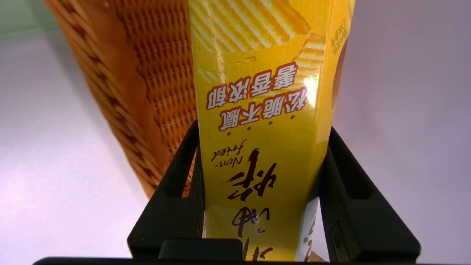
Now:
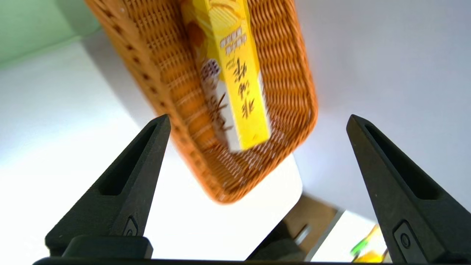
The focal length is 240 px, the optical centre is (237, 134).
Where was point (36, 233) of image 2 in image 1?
out of view
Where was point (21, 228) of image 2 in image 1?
out of view
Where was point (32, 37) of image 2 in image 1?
out of view
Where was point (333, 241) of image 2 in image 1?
out of view
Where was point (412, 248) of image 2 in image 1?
on the gripper
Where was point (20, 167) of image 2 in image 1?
out of view
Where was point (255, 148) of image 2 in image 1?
hidden
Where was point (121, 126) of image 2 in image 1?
[86, 144]
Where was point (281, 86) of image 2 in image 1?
hidden
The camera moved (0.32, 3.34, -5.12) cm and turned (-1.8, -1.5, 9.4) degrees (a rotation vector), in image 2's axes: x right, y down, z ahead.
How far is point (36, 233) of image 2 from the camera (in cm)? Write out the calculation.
Same point in image 1: out of view, so can't triangulate
Estimated depth: about 23.7 cm
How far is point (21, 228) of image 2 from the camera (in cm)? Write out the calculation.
Same point in image 1: out of view, so can't triangulate
Estimated depth: about 22.9 cm
